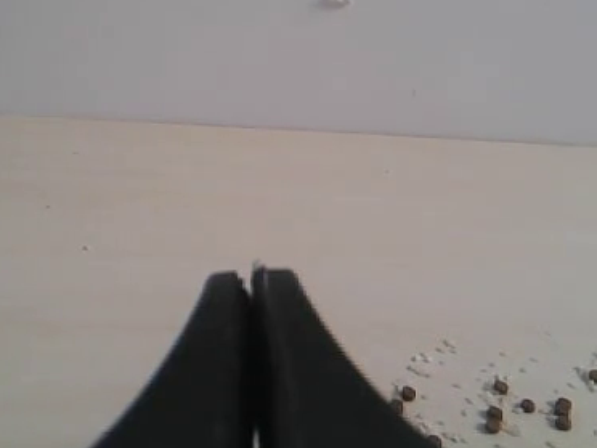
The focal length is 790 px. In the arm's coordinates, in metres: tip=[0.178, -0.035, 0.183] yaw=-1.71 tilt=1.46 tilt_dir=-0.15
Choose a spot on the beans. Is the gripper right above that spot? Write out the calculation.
Beans: pixel (562, 423)
Going straight down, the gripper lands: below the picture
Offset right in the picture ≈ 0.194 m
Offset up in the picture ≈ 0.202 m
Picture right, in the arm's axes = (cos(yaw), sin(yaw)) = (cos(-1.71), sin(-1.71)) = (-0.139, -0.990)
Picture up, in the arm's axes = (-sin(yaw), cos(yaw)) = (0.990, -0.139)
Move = offset right · picture right + offset up · picture up = 0.194 · (-0.139, -0.990) + 0.202 · (0.990, -0.139) = (0.173, -0.220) m
Target = tip + move = (0.178, -0.035) + (0.173, -0.220) = (0.351, -0.255) m
Length of the move = √(0.173² + (-0.220)²) = 0.280 m
Lined up (within 0.02 m)? 0.280 ≥ 0.02, so no
